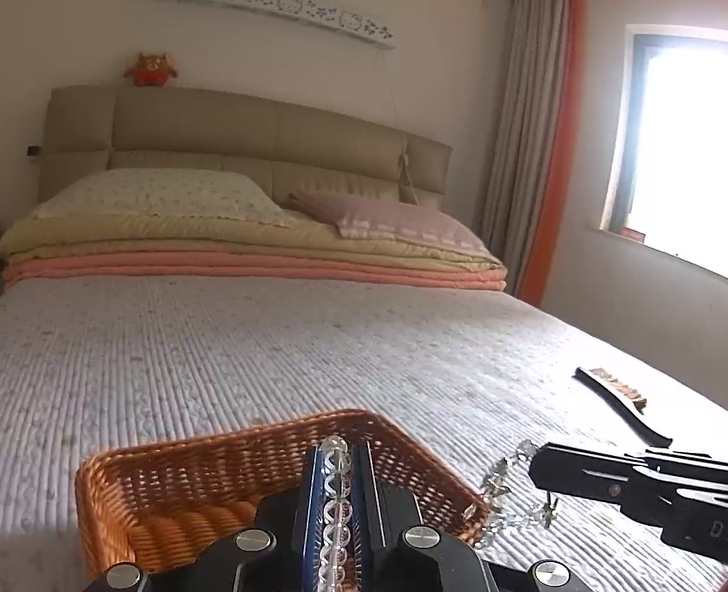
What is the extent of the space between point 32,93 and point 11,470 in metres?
1.730

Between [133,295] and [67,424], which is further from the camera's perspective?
[133,295]

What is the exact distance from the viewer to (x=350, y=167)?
183.6 centimetres

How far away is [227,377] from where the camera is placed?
55.0 cm

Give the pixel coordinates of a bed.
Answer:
(216, 341)

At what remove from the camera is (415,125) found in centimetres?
209.8

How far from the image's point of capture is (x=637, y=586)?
0.272 meters

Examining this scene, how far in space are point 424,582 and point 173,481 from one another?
0.947ft

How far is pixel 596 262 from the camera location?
190.2 centimetres

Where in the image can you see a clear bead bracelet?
[332,516]

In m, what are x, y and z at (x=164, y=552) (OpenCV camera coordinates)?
(-0.144, 0.182, 0.236)

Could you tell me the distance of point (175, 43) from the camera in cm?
143.1

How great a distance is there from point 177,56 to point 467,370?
5.526 feet

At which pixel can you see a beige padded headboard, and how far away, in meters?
(243, 135), 1.560 meters

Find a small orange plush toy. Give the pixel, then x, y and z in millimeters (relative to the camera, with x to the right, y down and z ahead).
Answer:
(150,70), at (-834, -956, 1370)

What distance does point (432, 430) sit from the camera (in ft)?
1.684

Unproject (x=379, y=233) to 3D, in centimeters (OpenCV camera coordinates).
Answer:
(5.0, -20.2, 134.9)

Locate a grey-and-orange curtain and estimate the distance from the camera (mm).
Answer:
(538, 128), 2032 mm

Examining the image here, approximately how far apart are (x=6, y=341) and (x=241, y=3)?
5.447ft

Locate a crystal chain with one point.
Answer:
(504, 502)

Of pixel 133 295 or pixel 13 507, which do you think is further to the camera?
pixel 133 295

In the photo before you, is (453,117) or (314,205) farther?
(453,117)

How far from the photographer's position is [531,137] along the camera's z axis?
6.866ft
